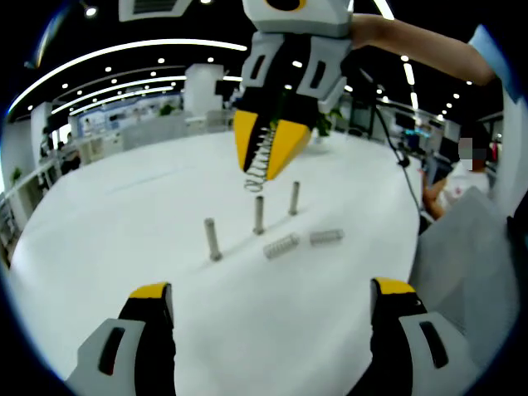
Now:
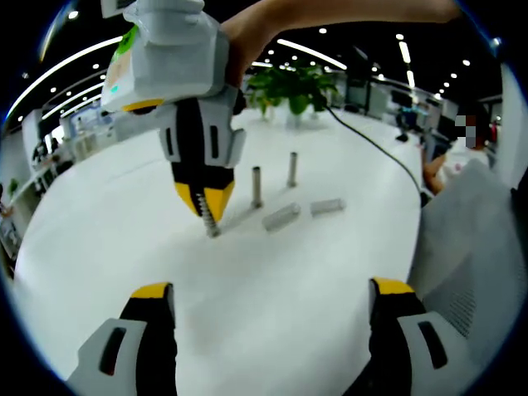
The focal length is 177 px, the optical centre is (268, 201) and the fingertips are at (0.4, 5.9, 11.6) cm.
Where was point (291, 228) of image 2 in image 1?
[290, 255]
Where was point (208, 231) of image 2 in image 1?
[211, 253]
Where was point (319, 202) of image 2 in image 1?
[318, 232]
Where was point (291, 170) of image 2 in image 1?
[293, 199]
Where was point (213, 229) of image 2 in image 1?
[216, 252]
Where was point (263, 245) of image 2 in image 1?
[263, 271]
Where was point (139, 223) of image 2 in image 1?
[142, 237]
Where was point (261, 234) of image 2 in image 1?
[262, 261]
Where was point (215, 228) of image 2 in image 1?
[217, 251]
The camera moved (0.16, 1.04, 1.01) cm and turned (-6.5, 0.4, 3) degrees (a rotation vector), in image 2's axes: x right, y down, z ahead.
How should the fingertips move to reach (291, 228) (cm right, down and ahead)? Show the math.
Same point in image 1: (290, 255)
Lens distortion: small
Corrected for the turn = (290, 255) rotated by (6.5, -0.4, -3) degrees = (290, 233)
Disparity in y = 233 - 228 = 5 px, too small to triangulate
Depth by eye ≈ 21.6 cm
Right of the camera = (x - centre x) * depth / focal length = (291 - 268) * 21.6 / 177 = 2.8 cm
Down from the camera = (y - centre y) * depth / focal length = (228 - 201) * 21.6 / 177 = 3.3 cm
From the fingertips = (right, down, depth) - fingertips = (2.8, 3.3, 21.6) - (0.4, 5.9, 11.6) = (2.4, -2.6, 10.0) cm
Between the fingers? no
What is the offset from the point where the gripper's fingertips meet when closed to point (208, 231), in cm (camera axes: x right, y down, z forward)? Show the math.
Same point in image 1: (211, 253)
Lens distortion: small
Corrected for the turn = (211, 253) rotated by (6.5, -0.4, -3) degrees = (213, 235)
Disparity in x = 213 - 208 = 5 px, too small to triangulate
Depth by eye ≈ 19.6 cm
Right of the camera ≈ -7.0 cm
Down from the camera ≈ 3.4 cm
From the fingertips = (right, down, depth) - fingertips = (-7.0, 3.4, 19.6) - (0.4, 5.9, 11.6) = (-7.4, -2.5, 8.0) cm
Between the fingers? no
